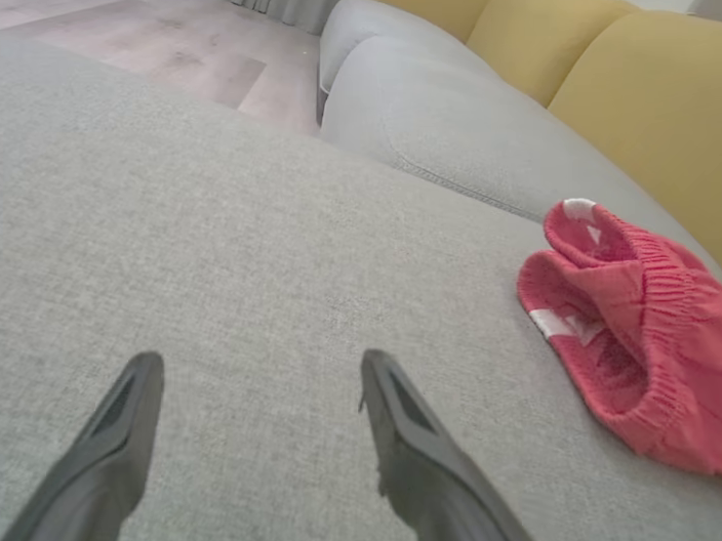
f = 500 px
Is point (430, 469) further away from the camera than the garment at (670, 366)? Nope.
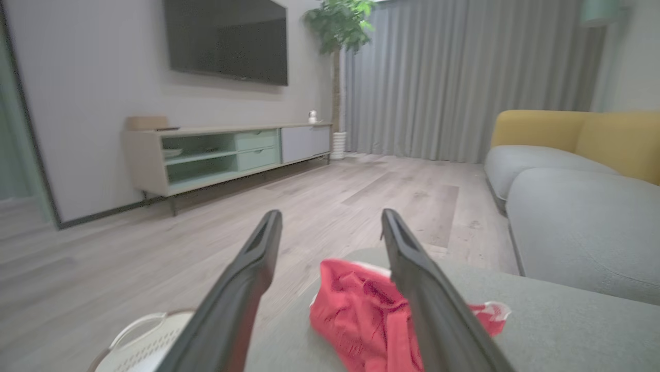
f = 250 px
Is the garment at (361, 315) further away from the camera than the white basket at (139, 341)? Nope.
